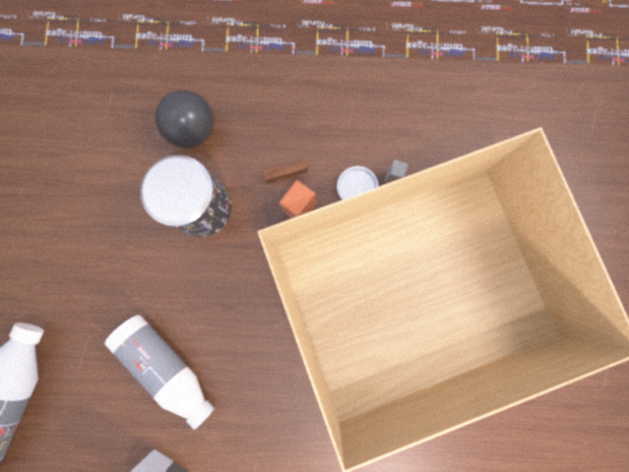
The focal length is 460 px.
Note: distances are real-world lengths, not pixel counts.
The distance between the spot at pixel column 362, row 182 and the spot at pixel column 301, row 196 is 10.4 cm.
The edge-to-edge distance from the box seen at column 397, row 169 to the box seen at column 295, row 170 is 9.8 cm.
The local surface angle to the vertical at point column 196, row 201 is 89°.
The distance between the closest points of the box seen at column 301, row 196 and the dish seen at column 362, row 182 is 3.1 cm.
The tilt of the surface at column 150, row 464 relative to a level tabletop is 90°.
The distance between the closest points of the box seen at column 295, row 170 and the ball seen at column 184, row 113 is 7.7 cm.
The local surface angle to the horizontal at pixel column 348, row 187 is 0°.
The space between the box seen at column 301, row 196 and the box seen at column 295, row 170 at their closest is 2.2 cm.
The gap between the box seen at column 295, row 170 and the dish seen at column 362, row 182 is 4.0 cm.
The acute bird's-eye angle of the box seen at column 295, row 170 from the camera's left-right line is 16°.
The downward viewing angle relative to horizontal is 83°.
